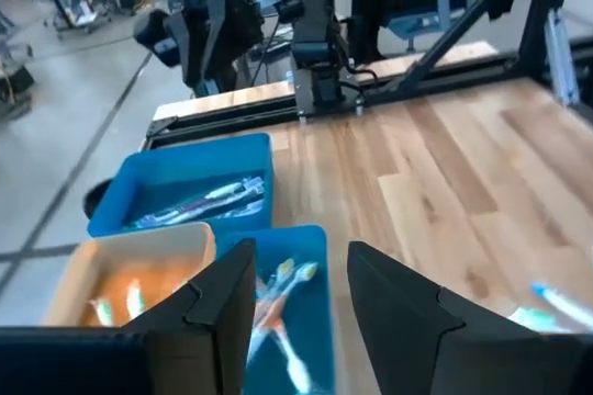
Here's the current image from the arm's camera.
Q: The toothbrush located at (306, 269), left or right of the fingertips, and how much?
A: It's 1.2 inches right.
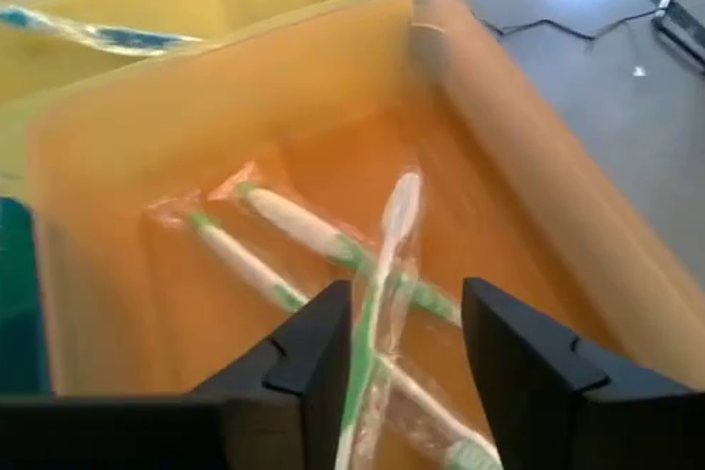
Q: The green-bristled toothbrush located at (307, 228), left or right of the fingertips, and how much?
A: It's 1.6 inches left.
